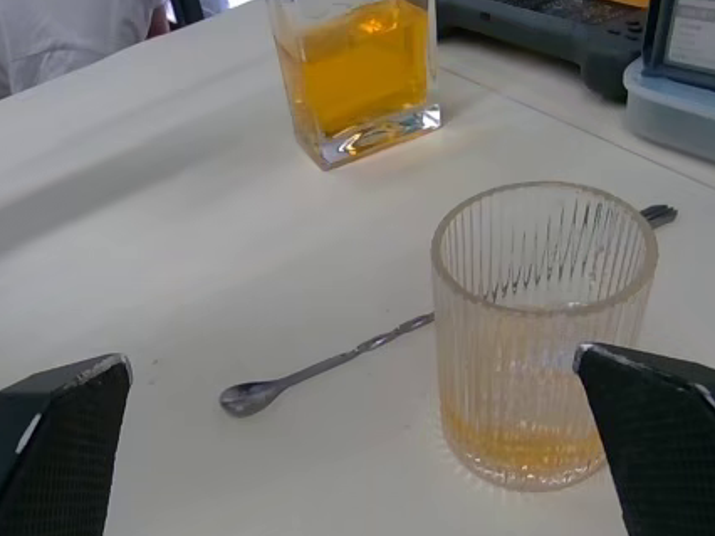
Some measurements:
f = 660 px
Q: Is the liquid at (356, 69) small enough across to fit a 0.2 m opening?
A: yes
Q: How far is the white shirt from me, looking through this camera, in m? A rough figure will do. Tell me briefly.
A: The camera is 0.79 m from the white shirt.
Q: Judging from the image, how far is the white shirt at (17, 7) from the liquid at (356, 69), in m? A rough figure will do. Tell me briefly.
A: Approximately 0.59 m.
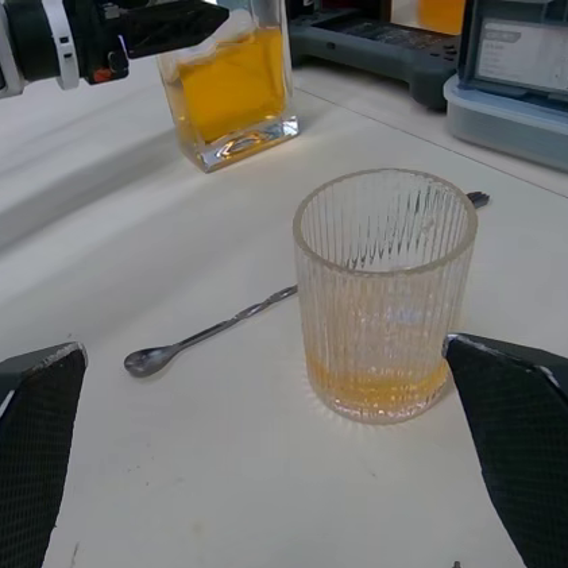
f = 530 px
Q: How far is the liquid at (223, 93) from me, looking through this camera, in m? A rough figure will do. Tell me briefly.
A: The camera is 0.39 m from the liquid at (223, 93).
